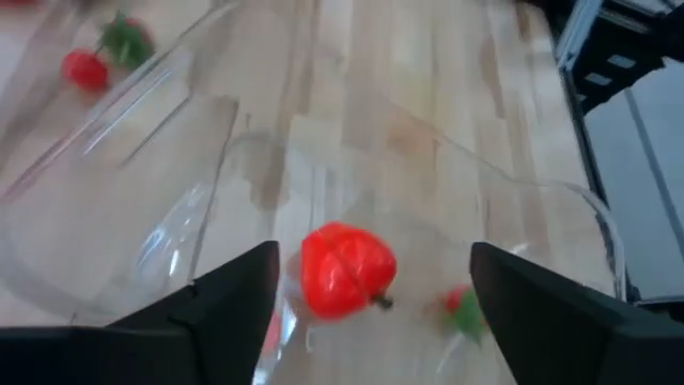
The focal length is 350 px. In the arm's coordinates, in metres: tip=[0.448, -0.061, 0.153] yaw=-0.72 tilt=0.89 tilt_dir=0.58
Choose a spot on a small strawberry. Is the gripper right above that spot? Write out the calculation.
Small strawberry: at (461, 308)
Where the gripper would land: (310, 310)
Offset right in the picture ≈ 0.112 m
Offset up in the picture ≈ 0.012 m
Picture right, in the arm's axes = (cos(yaw), sin(yaw)) = (cos(-0.72), sin(-0.72)) = (0.752, -0.659)
Picture up, in the arm's axes = (-sin(yaw), cos(yaw)) = (0.659, 0.752)
Move = offset right × picture right + offset up × picture up = 0.112 × (0.752, -0.659) + 0.012 × (0.659, 0.752) = (0.092, -0.065) m
Target = tip + move = (0.448, -0.061) + (0.092, -0.065) = (0.540, -0.126) m
Length of the move = √(0.092² + (-0.065)²) = 0.113 m
Lined up (within 0.02 m)? 0.113 ≥ 0.02, so no
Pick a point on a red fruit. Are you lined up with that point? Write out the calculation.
Red fruit: at (344, 271)
Where the gripper would land: (310, 310)
Offset right in the picture ≈ 0.016 m
Offset up in the picture ≈ 0.021 m
Picture right, in the arm's axes = (cos(yaw), sin(yaw)) = (cos(-0.72), sin(-0.72)) = (0.752, -0.659)
Picture up, in the arm's axes = (-sin(yaw), cos(yaw)) = (0.659, 0.752)
Move = offset right × picture right + offset up × picture up = 0.016 × (0.752, -0.659) + 0.021 × (0.659, 0.752) = (0.026, 0.005) m
Target = tip + move = (0.448, -0.061) + (0.026, 0.005) = (0.474, -0.056) m
Length of the move = √(0.026² + 0.005²) = 0.026 m
Lined up (within 0.02 m)? 0.026 ≥ 0.02, so no
